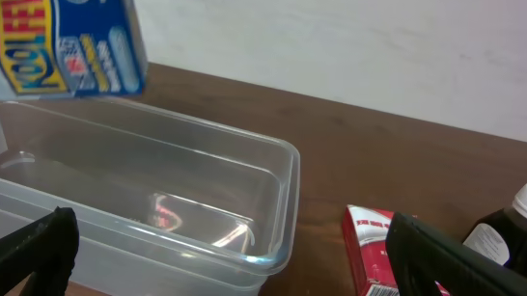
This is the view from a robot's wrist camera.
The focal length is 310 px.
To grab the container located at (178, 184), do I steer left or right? Left
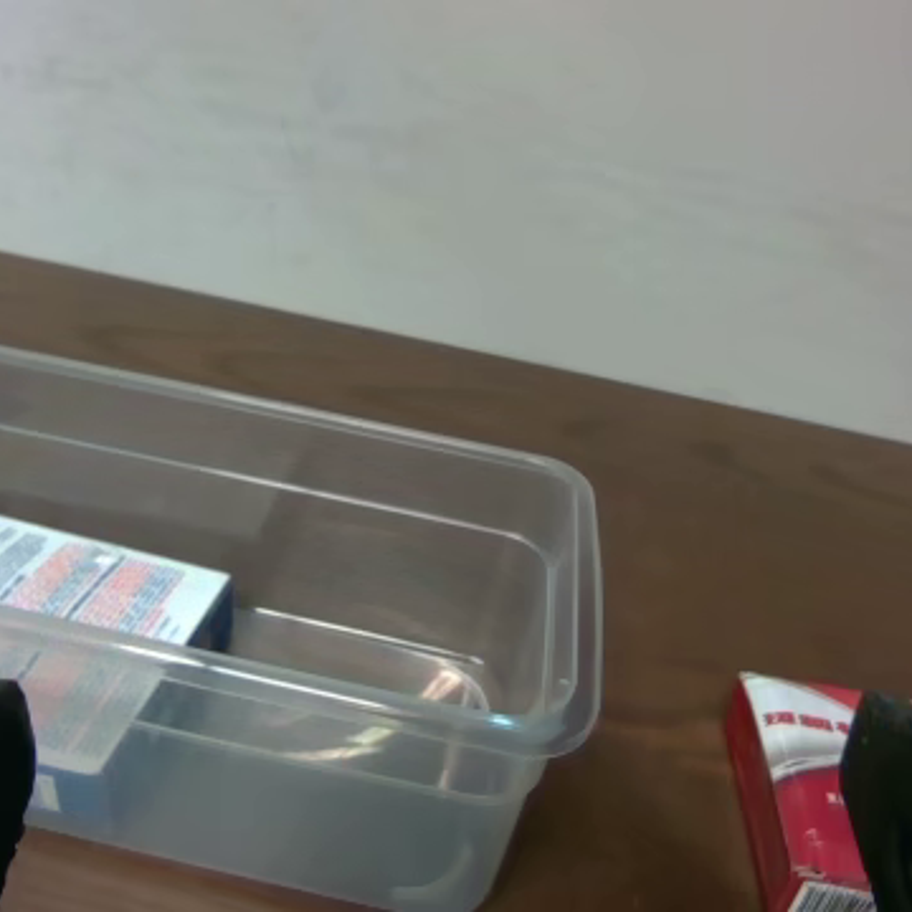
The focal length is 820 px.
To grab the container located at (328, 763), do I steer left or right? Left
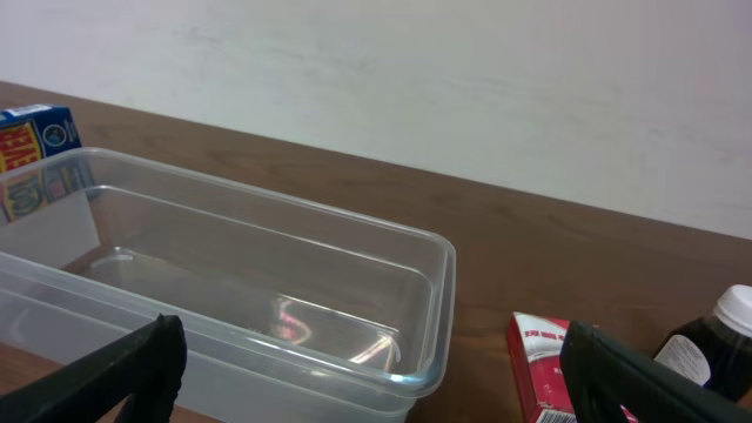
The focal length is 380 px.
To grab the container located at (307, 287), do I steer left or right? Left
